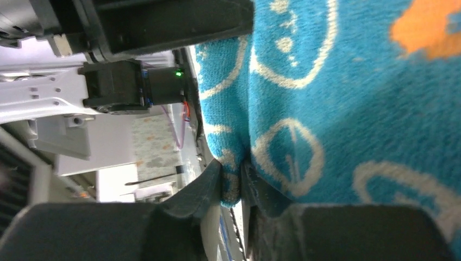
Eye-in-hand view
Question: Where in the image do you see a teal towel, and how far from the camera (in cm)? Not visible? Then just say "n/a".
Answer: (348, 92), 7.4 cm

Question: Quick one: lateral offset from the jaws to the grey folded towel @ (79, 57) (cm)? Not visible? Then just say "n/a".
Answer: n/a

